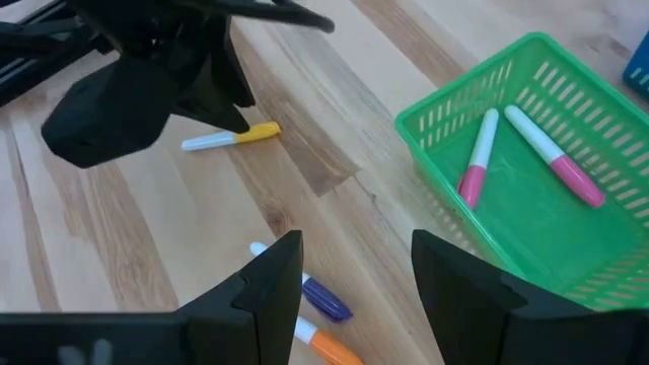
Distance and direction, both horizontal and vertical, from the gripper's aim to the purple-capped marker near (320, 297) (cm)? Tell me briefly. Roughly 1.4 cm to the left and 9.3 cm down.
How far forward must the end effector still travel before its fingertips draw even with the green tray near (571, 246) (cm)? Tell me briefly. 8.9 cm ahead.
How far am I from the pink-capped marker near (571, 173), measured at the fingertips (cm)? Tell me briefly. approx 18.8 cm
Is the green tray near (571, 246) leftwards compared to the claw? No.
How far up or down in the gripper frame must the TCP shift to be aligned with the green tray near (571, 246) (cm)? Tell me briefly. Approximately 5.7 cm down.
How much does the wrist need to advance for the fingertips to be even with the purple-capped marker near (320, 297) (cm)? Tell me briefly. Close to 8.4 cm.
